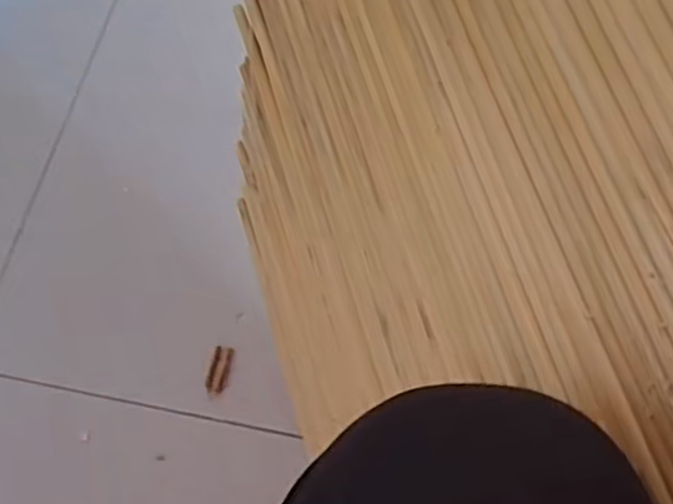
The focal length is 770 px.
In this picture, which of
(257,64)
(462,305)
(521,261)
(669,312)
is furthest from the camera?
(257,64)

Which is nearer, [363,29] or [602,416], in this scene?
[602,416]

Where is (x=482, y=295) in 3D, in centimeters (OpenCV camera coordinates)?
(6.6, 1.9, 34.3)

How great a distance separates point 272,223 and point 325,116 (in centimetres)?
13.8

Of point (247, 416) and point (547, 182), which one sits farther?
point (247, 416)

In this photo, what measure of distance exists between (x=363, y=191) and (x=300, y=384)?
0.205 m

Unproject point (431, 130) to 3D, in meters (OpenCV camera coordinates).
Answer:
(0.045, -0.057, 0.358)

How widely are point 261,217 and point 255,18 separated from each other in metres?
0.151

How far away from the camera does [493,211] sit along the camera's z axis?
321mm

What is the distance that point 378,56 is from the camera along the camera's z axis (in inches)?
15.81

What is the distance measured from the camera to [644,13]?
0.751ft

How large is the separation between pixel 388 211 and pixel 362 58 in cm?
8.5

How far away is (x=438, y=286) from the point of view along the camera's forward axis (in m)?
0.380

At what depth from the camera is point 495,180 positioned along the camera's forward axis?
1.035 feet

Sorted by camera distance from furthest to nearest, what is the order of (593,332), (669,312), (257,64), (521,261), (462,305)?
1. (257,64)
2. (462,305)
3. (521,261)
4. (593,332)
5. (669,312)

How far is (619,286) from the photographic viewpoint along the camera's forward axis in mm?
258

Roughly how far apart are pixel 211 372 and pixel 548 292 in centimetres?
40.6

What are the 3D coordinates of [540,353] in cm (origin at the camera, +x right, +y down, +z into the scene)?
(8.2, 4.1, 30.7)

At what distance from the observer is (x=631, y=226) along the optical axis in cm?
25.0

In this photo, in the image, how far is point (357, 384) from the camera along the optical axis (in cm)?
48.1

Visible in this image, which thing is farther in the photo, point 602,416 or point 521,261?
point 521,261

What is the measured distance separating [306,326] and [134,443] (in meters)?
0.196

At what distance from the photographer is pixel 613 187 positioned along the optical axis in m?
0.254
